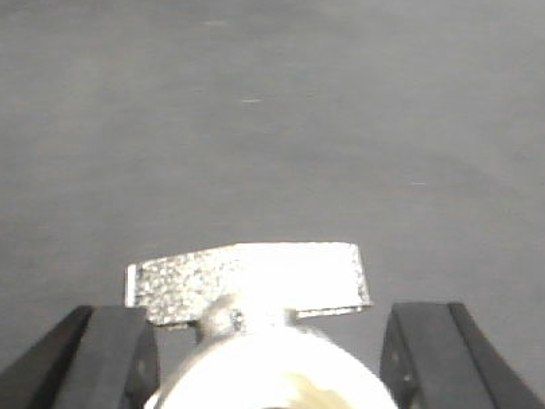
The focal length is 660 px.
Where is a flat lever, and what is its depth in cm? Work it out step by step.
Position in the image: (249, 280)
Endpoints: (126, 290), (364, 274)
Apparent size = √((364 − 126)² + (290 − 274)²) = 239 px
Real size ≈ 5.5 cm
Distance from the camera = focal length × real size / apparent size = 660 × 5.5 / 239 = 15.2 cm
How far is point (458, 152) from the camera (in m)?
0.601
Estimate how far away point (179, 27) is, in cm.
69.7
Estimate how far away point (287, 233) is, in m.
0.535
